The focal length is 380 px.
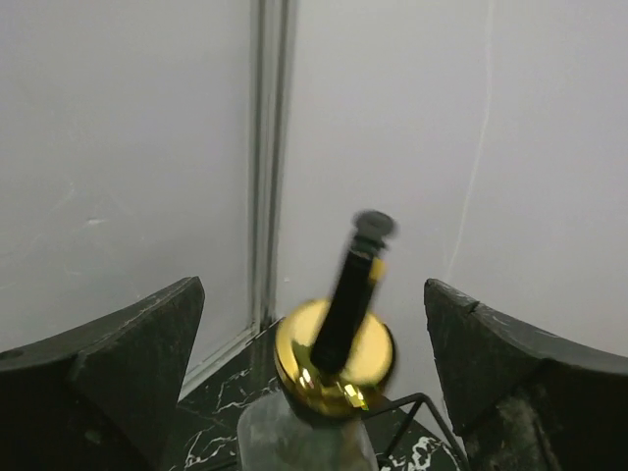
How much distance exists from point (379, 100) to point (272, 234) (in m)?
0.239

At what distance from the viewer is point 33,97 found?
0.831 feet

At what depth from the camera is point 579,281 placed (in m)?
0.293

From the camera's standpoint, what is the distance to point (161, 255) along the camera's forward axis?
412 millimetres

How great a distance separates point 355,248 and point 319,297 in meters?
0.437

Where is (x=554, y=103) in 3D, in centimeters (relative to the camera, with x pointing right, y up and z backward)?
(16.0, 9.1, -25.3)

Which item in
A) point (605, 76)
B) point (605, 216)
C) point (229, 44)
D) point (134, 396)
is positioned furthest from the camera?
point (229, 44)

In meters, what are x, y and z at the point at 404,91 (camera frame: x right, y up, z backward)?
(0.074, 0.122, -0.316)

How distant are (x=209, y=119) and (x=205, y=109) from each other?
0.011 meters

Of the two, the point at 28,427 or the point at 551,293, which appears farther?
the point at 551,293

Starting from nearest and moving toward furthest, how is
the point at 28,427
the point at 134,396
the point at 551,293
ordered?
the point at 28,427, the point at 134,396, the point at 551,293

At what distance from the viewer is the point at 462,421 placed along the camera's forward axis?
111 mm

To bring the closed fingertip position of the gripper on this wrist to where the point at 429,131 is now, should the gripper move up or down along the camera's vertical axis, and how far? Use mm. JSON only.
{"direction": "up", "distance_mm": 109}

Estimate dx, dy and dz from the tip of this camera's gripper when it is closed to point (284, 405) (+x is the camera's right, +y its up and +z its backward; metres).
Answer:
(-0.011, -0.049, -0.006)

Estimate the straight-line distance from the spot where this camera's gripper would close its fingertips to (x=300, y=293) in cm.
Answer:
41.0

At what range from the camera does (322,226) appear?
0.457 meters

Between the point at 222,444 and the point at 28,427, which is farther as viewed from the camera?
the point at 222,444

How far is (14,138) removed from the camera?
256mm

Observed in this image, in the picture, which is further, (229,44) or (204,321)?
(204,321)

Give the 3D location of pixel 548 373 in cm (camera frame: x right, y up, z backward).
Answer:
(4.4, -2.5, -7.1)

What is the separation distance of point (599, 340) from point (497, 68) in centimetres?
22.7

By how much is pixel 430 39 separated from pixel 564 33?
0.289ft

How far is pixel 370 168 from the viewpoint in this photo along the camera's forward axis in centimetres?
37.3

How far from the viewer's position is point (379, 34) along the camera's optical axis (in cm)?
30.8

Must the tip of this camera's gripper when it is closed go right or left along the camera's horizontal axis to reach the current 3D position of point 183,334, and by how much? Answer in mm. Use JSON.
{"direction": "left", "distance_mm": 43}

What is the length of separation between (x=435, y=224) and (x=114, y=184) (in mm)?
288

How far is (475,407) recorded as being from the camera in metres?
0.102
